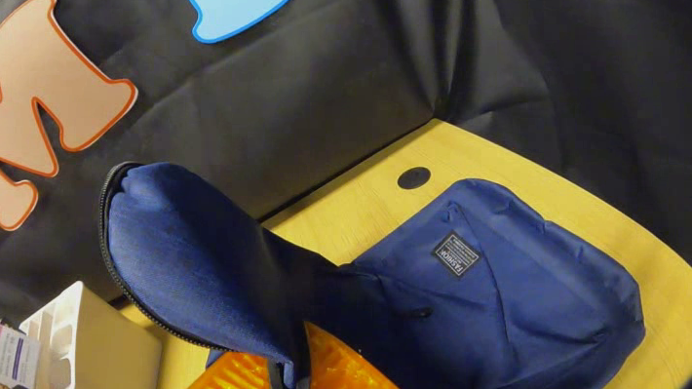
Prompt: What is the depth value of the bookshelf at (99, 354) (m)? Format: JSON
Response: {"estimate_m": 0.275}

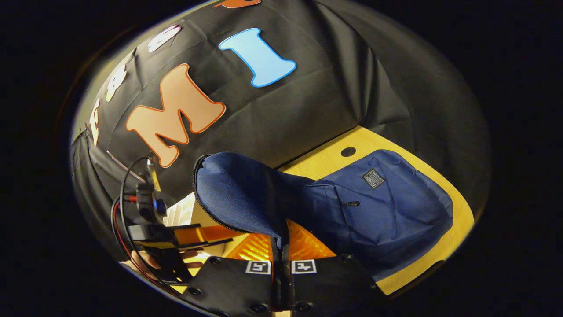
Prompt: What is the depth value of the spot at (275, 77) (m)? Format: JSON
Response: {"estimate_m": 0.380}

